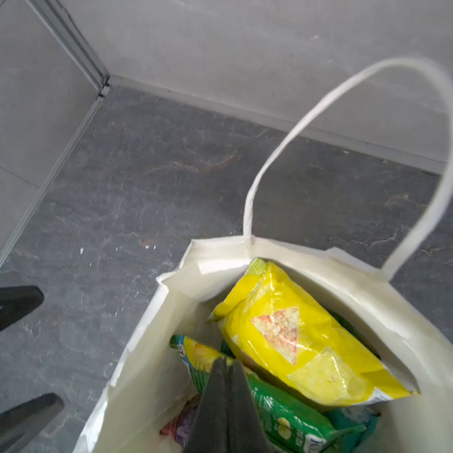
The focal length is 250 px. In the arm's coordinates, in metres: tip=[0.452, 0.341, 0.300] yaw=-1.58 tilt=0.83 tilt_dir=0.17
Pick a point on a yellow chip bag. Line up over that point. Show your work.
Yellow chip bag: at (298, 341)
Where the gripper would land: (226, 371)
Error right in the picture ~ 0.034 m
Error up in the picture ~ 0.004 m
Picture right, in the arm's axes = (cos(yaw), sin(yaw)) = (cos(-1.58), sin(-1.58)) = (-0.009, -1.000)
Picture up, in the arm's axes = (-sin(yaw), cos(yaw)) = (1.000, -0.009)
Move = error right * picture right + error up * picture up = 0.034 * (-0.009, -1.000) + 0.004 * (1.000, -0.009) = (0.004, -0.034) m
New position = tip + move = (0.452, 0.341) + (0.004, -0.034) = (0.456, 0.307) m
Distance to move = sqrt(0.004**2 + (-0.034)**2) = 0.034 m
Already lined up (within 0.02 m)? 0.034 >= 0.02, so no
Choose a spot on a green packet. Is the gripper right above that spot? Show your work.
Green packet: at (278, 415)
Where the gripper would land: (226, 371)
Error right in the picture ~ 0.016 m
Error up in the picture ~ -0.047 m
Picture right, in the arm's axes = (cos(yaw), sin(yaw)) = (cos(-1.58), sin(-1.58)) = (-0.009, -1.000)
Picture up, in the arm's axes = (-sin(yaw), cos(yaw)) = (1.000, -0.009)
Move = error right * picture right + error up * picture up = 0.016 * (-0.009, -1.000) + (-0.047) * (1.000, -0.009) = (-0.047, -0.016) m
New position = tip + move = (0.452, 0.341) + (-0.047, -0.016) = (0.405, 0.325) m
Distance to move = sqrt((-0.047)**2 + (-0.016)**2) = 0.050 m
Lined up (within 0.02 m)? 0.050 >= 0.02, so no
